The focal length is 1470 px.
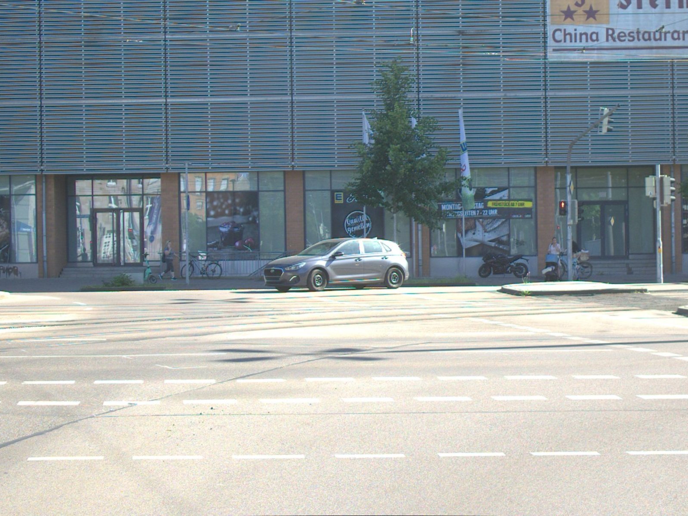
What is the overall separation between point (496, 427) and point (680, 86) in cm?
5257

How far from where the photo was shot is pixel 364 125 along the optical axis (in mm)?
62362

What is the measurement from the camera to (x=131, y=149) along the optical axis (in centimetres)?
6291

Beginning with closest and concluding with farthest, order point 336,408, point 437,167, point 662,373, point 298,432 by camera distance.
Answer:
point 298,432
point 336,408
point 662,373
point 437,167

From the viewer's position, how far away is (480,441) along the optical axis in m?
11.0

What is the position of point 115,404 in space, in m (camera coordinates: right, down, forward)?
(-2.01, 1.29, 13.01)

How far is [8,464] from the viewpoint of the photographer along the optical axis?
32.2 feet

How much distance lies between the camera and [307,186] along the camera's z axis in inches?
2484

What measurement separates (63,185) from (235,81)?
8.68 meters

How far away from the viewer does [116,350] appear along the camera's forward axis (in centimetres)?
1884

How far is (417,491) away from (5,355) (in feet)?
32.7

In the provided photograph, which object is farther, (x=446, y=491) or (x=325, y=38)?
(x=325, y=38)

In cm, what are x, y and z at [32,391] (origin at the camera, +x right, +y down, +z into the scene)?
(-295, 126, 1401)

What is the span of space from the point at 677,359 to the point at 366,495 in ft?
30.9

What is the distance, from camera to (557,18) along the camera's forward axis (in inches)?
2439

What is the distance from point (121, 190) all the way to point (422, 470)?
57085 millimetres

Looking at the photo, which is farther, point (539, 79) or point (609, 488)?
point (539, 79)

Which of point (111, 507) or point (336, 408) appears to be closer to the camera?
point (111, 507)

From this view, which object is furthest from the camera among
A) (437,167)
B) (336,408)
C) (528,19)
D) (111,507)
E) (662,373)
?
(528,19)

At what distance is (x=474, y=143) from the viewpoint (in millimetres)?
60410

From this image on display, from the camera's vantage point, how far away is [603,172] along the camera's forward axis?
212 feet

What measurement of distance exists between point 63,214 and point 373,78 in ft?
47.7

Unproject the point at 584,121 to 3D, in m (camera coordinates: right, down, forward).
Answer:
(10.12, -5.73, 61.87)
